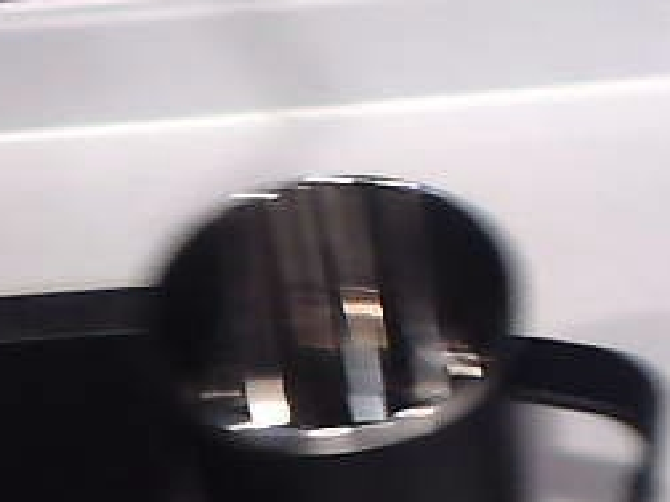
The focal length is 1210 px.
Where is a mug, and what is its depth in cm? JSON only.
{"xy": [349, 370], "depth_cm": 31.8}
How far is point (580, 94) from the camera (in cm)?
50.8
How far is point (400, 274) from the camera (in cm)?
30.8
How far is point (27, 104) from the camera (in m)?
0.508
